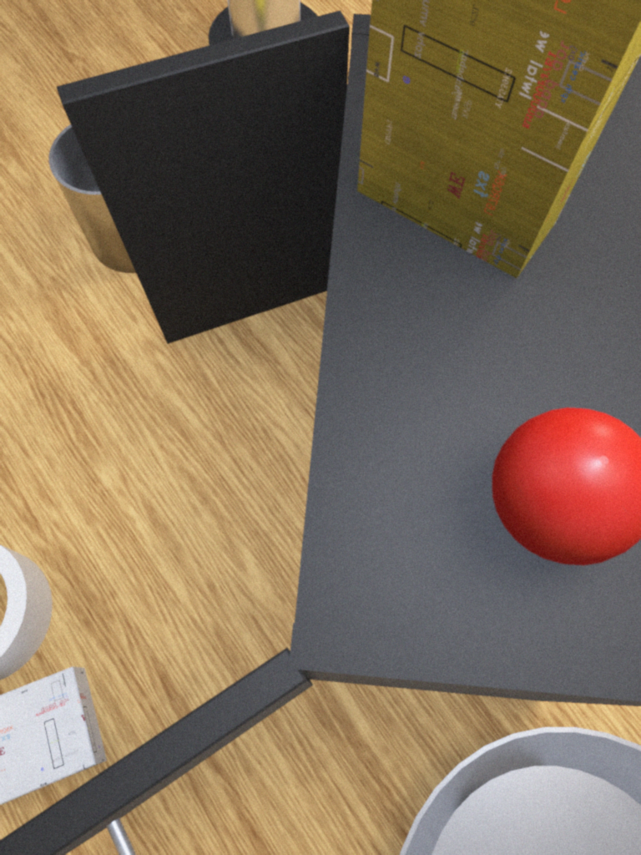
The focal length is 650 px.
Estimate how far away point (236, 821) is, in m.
0.448
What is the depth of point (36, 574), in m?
0.492
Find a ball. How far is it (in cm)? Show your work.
Position in the image: (571, 486)
Opposite edges: (566, 407), (566, 564)
Apparent size = 564 − 407 = 157 px
Physical size ≈ 5.4 cm
Depth = focal length × physical size ÷ apparent size = 650 × 5.4 ÷ 157 = 22.4 cm
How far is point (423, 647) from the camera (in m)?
0.242
